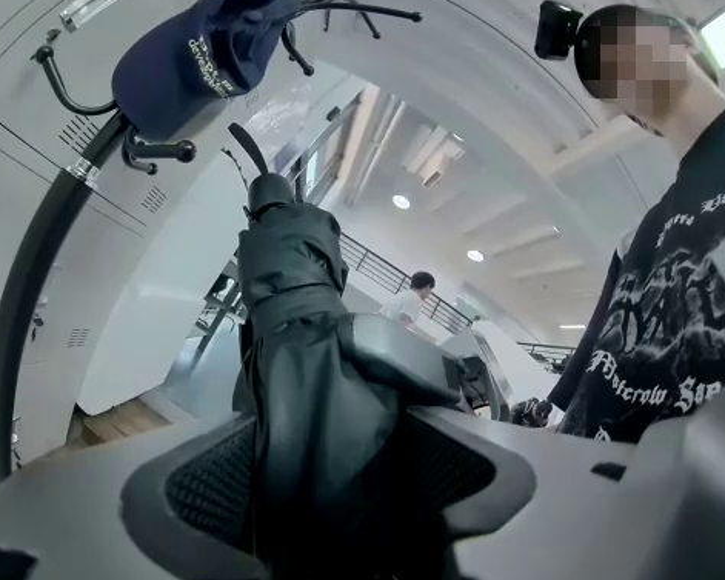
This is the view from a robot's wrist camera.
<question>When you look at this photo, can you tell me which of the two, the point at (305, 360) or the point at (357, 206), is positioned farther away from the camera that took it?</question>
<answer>The point at (357, 206) lies farther out.</answer>
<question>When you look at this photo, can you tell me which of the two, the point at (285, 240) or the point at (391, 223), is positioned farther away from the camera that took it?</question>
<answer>The point at (391, 223) lies farther out.</answer>
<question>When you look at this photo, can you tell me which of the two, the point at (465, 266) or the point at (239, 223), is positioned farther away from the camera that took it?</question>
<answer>The point at (465, 266) lies farther out.</answer>
